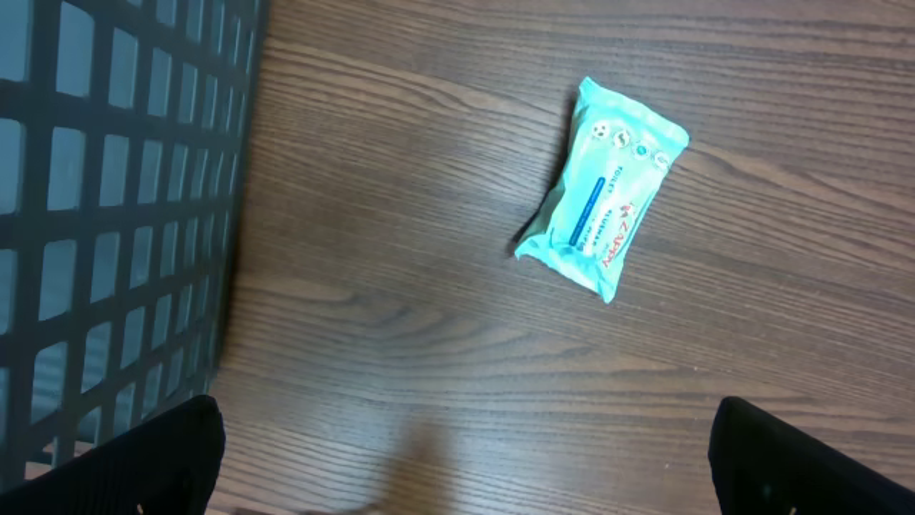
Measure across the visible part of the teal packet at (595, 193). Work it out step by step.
True size ≈ 12.3 cm
Edges: (558, 270), (639, 103)
Size in pixels = √((639 − 558)² + (270 − 103)²) = 186 px
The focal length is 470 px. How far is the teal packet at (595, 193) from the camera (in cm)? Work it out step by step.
Depth = focal length × true size / size in pixels = 470 × 12.3 / 186 = 31.1 cm
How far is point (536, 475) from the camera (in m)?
0.371
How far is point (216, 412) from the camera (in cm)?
9.4
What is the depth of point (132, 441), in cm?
7.3
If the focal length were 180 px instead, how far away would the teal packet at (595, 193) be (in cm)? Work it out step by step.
Depth = focal length × true size / size in pixels = 180 × 12.3 / 186 = 11.9 cm
